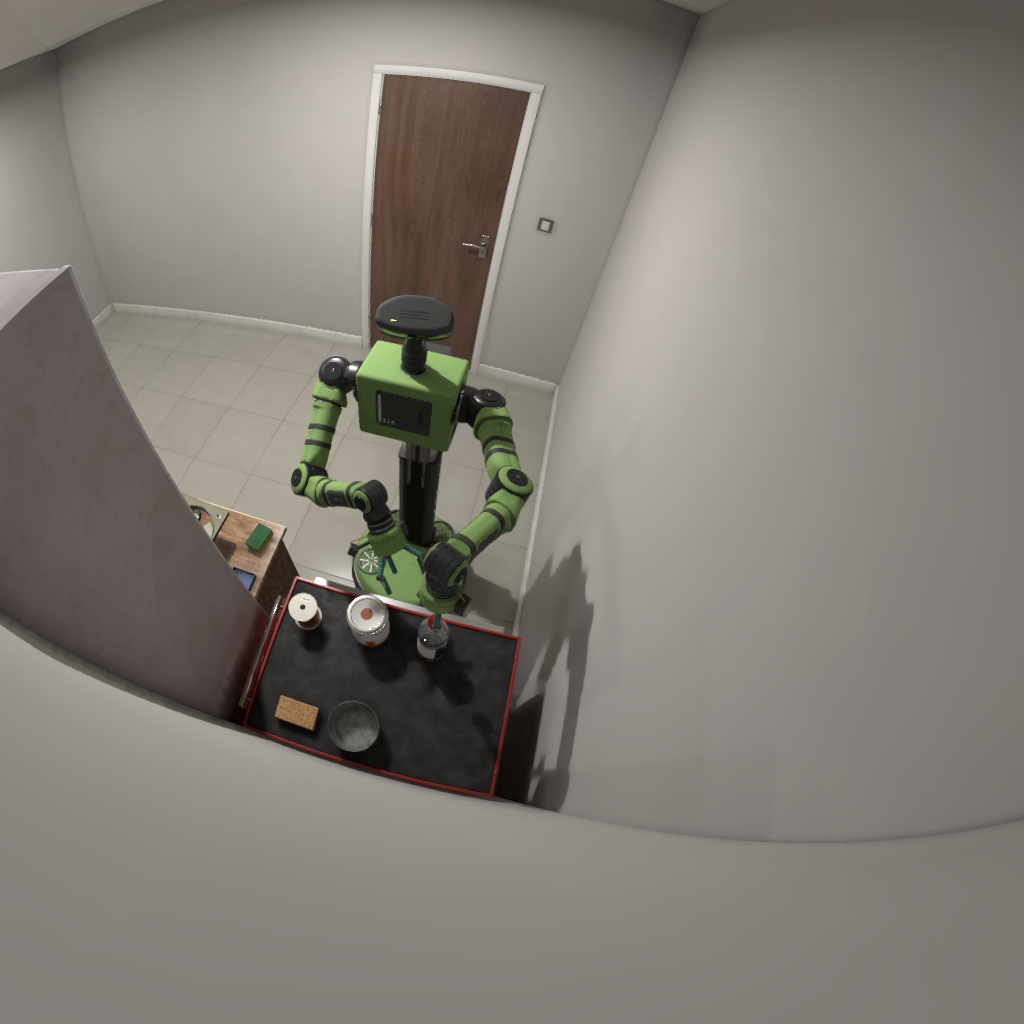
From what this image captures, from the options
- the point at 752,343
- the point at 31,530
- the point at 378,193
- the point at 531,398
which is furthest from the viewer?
the point at 531,398

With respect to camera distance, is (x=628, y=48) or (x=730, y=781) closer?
(x=730, y=781)

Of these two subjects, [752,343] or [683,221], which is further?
[683,221]

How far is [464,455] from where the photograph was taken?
2.824 m

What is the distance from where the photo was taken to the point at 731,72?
2.501ft

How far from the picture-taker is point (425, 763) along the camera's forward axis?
3.425 feet

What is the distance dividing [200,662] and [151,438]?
2.411 m

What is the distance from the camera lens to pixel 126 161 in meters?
1.785

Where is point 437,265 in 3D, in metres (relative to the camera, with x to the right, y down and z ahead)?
(-0.466, -1.541, 2.567)

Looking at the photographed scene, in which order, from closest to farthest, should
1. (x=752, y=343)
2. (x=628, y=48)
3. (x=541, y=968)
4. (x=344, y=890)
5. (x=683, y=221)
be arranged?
1. (x=541, y=968)
2. (x=344, y=890)
3. (x=752, y=343)
4. (x=683, y=221)
5. (x=628, y=48)

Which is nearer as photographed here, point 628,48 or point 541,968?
point 541,968

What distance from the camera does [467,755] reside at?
107.7 centimetres

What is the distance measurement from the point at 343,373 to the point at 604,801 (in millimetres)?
1163

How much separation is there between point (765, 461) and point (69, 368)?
917mm

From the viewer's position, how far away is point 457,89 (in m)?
1.628

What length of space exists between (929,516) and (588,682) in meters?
0.846

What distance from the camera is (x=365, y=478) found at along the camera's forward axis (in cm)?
258.9

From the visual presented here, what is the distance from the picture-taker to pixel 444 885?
121 mm

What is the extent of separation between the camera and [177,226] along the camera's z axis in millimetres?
2317

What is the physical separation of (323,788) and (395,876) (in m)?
0.279

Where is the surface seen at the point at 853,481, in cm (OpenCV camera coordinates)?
(33.4, -3.0, 36.4)

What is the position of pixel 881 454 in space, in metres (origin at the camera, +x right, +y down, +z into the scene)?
(0.343, -0.053, 0.329)

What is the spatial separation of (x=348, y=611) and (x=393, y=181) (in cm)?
239.4
